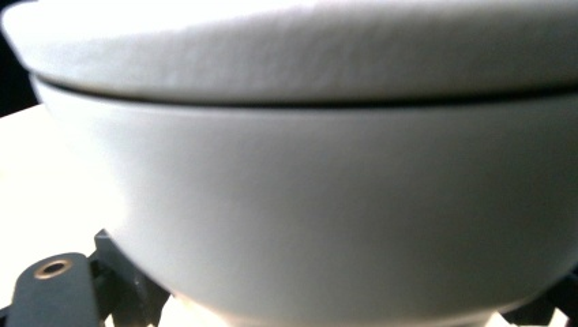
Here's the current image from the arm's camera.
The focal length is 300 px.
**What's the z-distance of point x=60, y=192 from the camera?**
Point x=60, y=192 sits 30.7 centimetres from the camera.

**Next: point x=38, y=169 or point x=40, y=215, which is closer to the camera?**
Between point x=38, y=169 and point x=40, y=215, the lens is nearest to point x=40, y=215.

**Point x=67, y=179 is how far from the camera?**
The depth of point x=67, y=179 is 32.4 centimetres.

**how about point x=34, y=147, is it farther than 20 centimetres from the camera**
Yes

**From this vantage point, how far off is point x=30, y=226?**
Relative to the camera, point x=30, y=226 sits at a depth of 27.1 centimetres.

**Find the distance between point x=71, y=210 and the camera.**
The distance from the camera to point x=71, y=210 is 28.5 centimetres.

